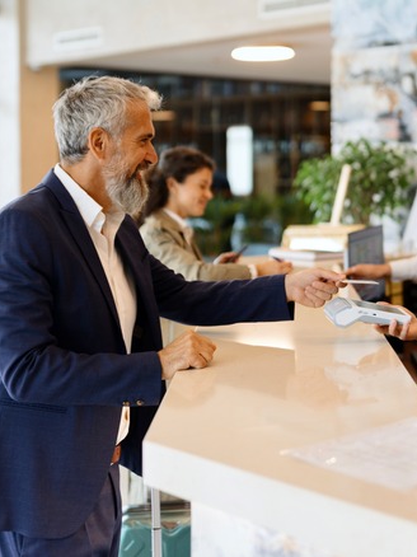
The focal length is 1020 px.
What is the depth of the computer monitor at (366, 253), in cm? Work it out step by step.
Endpoints: (366, 226), (366, 300)
Physical size ≈ 34.6 cm
Size in the image = 300 - 226 = 74 px
Depth = focal length * physical size / size in the image = 1020 * 34.6 / 74 = 476.9 cm
